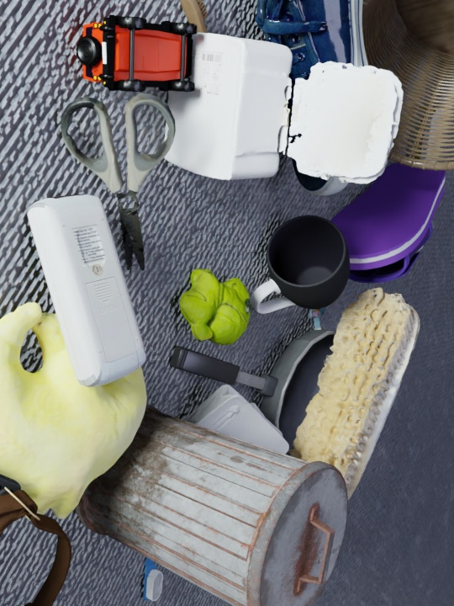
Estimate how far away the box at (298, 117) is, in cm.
59.3
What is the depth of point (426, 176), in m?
1.106
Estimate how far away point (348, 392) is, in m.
0.858
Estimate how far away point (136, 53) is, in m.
0.536
